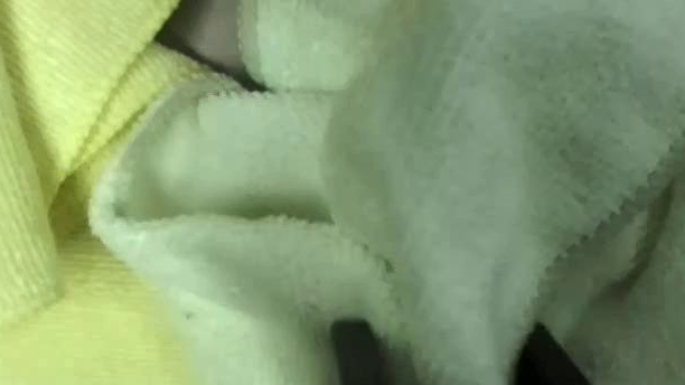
farther from camera: pixel [203, 41] than pixel [299, 250]? Reply YES or NO.
YES
farther from camera: pixel [142, 6] than pixel [367, 292]? Reply YES or NO.
YES
distance camera pixel [20, 50]
Answer in m.
In this image, the depth of pixel [20, 50] is roughly 0.178 m.
